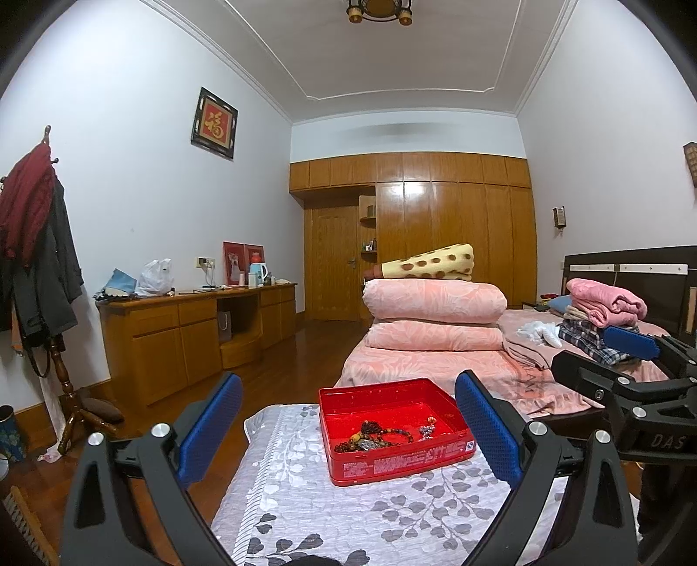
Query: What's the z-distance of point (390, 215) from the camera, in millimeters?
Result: 3442
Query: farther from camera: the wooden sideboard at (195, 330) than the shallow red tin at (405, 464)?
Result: Yes.
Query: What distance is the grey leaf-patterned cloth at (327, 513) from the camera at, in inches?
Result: 10.3
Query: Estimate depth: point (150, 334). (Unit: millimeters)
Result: 1206
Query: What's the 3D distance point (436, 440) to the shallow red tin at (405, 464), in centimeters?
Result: 5.8
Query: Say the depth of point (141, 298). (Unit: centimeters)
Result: 118.6
